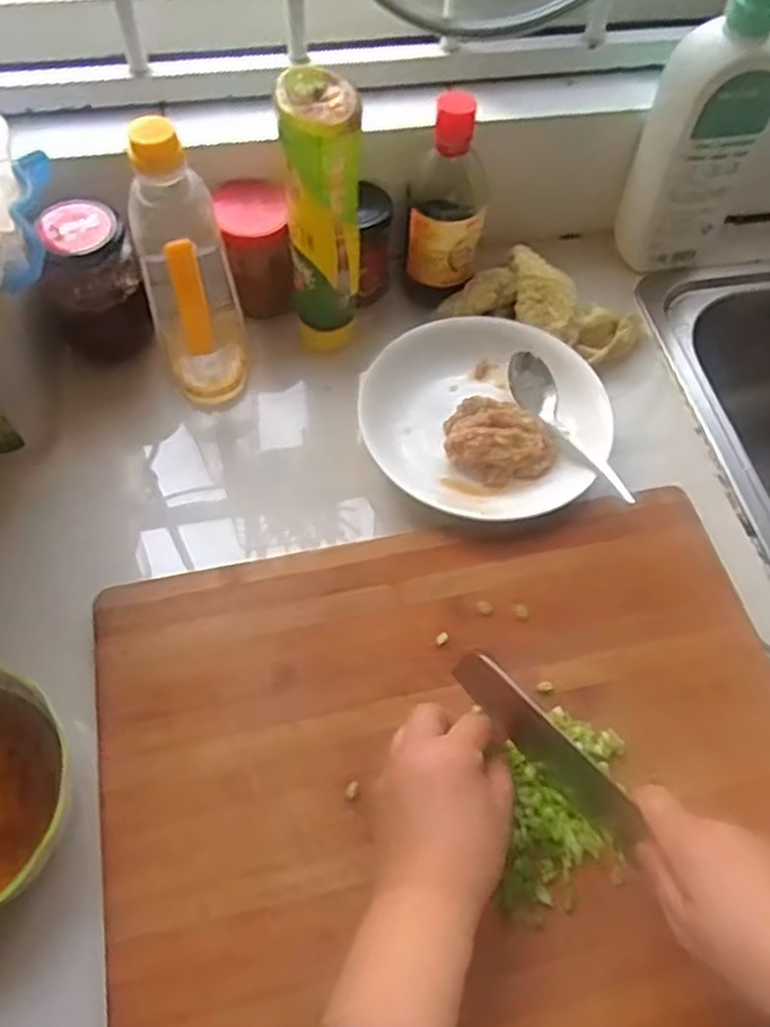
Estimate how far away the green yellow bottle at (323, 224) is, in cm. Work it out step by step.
Edges: (317, 66), (317, 350)
Actual size ≈ 22.6 cm
Apparent size = 350 - 66 = 284 px
Focal length ≈ 750 px
Depth = focal length × actual size / apparent size = 750 × 22.6 / 284 = 59.7 cm
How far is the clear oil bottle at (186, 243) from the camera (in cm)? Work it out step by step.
Edges: (144, 116), (221, 406)
Actual size ≈ 22.9 cm
Apparent size = √((221 - 144)² + (406 - 116)²) = 300 px
Depth = focal length × actual size / apparent size = 750 × 22.9 / 300 = 57.2 cm
